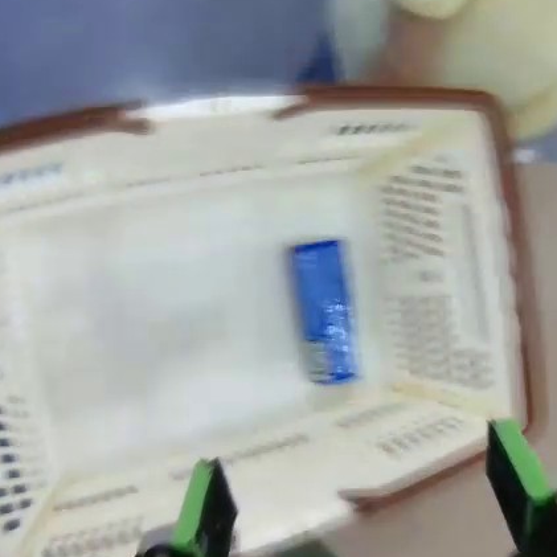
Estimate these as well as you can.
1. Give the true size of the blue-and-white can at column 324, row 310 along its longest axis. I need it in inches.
6 inches
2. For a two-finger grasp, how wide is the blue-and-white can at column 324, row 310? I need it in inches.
2 inches
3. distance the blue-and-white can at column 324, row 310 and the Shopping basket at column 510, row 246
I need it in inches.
7 inches
